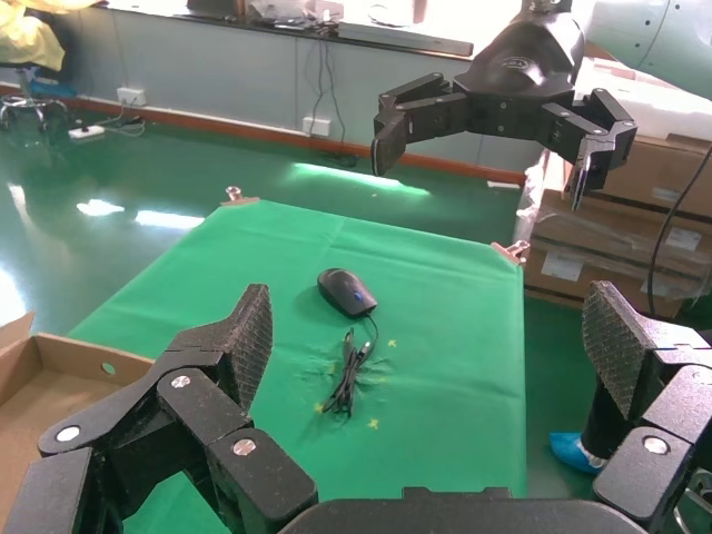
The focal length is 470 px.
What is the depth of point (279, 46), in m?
2.674
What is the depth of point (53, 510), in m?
0.074
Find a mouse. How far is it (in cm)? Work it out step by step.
Pixel: (347, 290)
Edges: (324, 270), (368, 314)
Apparent size = sqrt((368 - 324)**2 + (314 - 270)**2) = 62 px
True size ~ 9.5 cm
Depth = focal length * true size / apparent size = 470 * 9.5 / 62 = 72.0 cm
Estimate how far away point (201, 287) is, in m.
0.698
